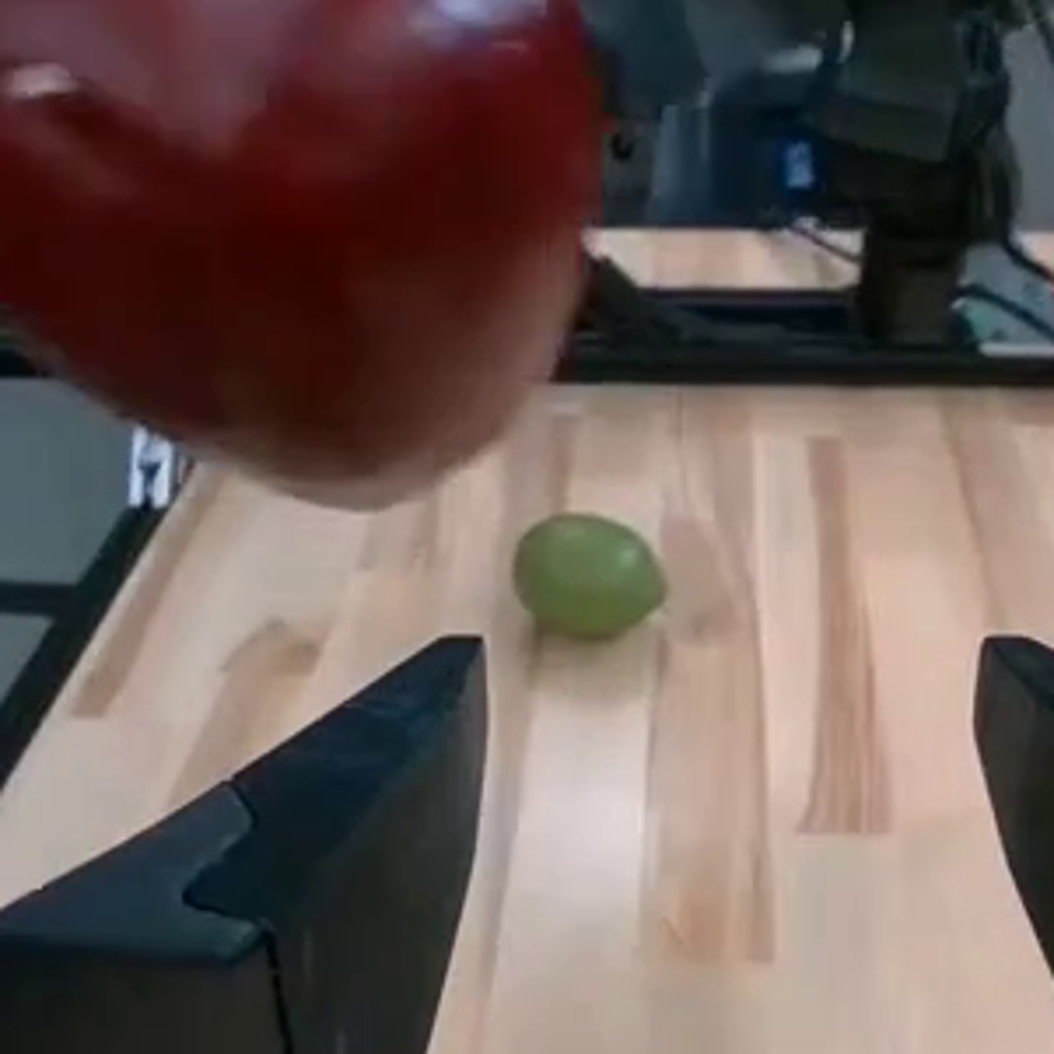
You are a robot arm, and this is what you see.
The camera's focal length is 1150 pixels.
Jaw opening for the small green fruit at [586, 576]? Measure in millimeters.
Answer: Around 59 millimeters
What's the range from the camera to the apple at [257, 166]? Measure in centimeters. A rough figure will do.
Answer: Around 11 centimeters
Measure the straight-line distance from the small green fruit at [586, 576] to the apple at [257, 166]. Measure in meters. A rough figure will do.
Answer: Around 0.34 meters
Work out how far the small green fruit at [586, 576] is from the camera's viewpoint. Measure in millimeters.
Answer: Around 438 millimeters
